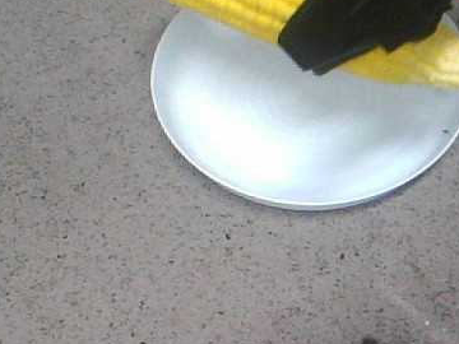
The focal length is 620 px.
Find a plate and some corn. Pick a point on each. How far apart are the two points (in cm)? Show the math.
Plate: pixel (292, 138), depth: about 35.6 cm
Corn: pixel (443, 61), depth: about 28.5 cm
Gap across the image: about 6.7 cm
Depth gap = 35.6 - 28.5 = 7.1 cm
Total distance = sqrt(gap across the image^2 + depth gap^2) = sqrt(6.7^2 + 7.1^2) = 9.8 cm
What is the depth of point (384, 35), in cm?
26.6
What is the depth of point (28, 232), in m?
0.342
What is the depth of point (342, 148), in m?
0.351
